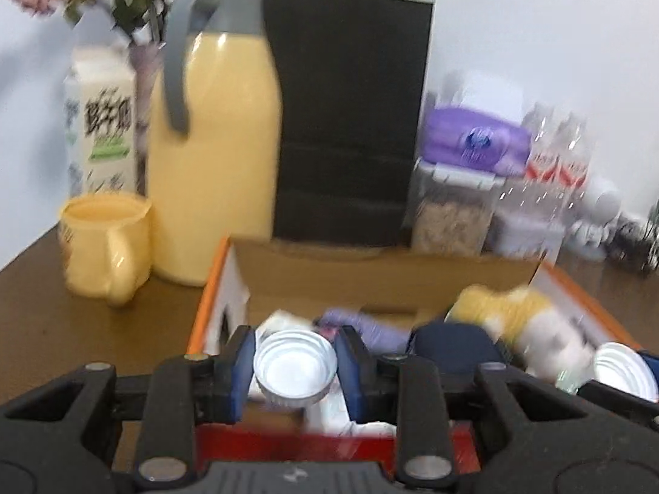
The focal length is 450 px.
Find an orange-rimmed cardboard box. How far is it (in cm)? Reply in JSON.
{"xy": [254, 279], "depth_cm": 42.1}
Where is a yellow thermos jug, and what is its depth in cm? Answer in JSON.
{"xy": [214, 128], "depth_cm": 40.3}
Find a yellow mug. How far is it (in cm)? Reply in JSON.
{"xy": [106, 229], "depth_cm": 38.5}
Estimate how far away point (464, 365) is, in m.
0.303
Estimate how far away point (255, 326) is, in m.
0.396
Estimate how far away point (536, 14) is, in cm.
57.2
